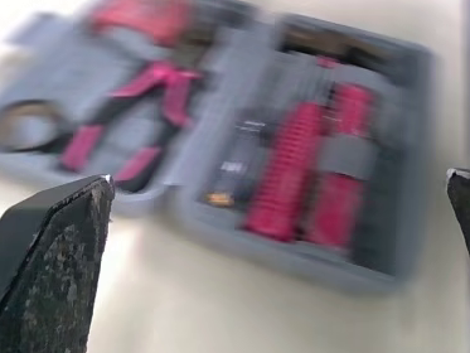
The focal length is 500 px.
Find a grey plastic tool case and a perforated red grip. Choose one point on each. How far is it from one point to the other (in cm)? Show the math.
Grey plastic tool case: pixel (73, 67), depth ~ 31.1 cm
Perforated red grip: pixel (156, 13), depth ~ 34.8 cm
Offset across the image ~ 6.3 cm
Depth offset = 34.8 - 31.1 = 3.7 cm
Total distance = sqrt(offset across the image**2 + depth offset**2) = sqrt(6.3**2 + 3.7**2) = 7.3 cm
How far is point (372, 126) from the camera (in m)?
0.29
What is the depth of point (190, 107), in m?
0.29
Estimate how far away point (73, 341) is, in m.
0.08
